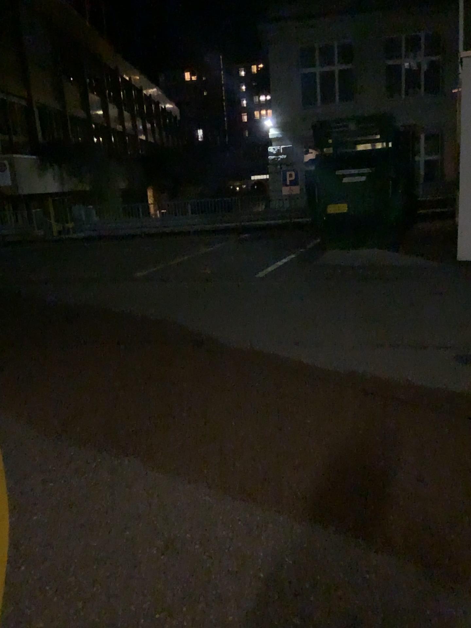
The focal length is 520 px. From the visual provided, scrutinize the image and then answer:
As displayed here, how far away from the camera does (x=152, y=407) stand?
12.4 feet

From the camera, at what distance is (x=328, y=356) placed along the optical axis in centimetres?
477

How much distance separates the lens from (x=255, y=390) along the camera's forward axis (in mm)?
4035

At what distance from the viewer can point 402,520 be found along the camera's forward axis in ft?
7.68

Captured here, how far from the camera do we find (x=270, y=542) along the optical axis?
2.26 m

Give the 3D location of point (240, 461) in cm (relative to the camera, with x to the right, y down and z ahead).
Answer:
(3, 87, 296)

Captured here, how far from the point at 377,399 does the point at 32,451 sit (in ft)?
7.68

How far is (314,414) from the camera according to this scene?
11.6ft

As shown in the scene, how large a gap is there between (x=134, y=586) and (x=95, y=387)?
238 centimetres

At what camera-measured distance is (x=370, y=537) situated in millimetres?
2240

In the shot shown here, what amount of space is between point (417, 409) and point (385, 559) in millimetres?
1585

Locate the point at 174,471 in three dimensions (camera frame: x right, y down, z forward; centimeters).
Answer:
(-33, 91, 290)

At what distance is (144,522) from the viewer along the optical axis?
245 centimetres

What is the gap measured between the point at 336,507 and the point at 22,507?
1547 millimetres

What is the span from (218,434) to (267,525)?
99 centimetres

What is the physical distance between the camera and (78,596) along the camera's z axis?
2004 millimetres

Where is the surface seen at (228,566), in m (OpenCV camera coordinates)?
(-0.03, 1.05, 2.12)
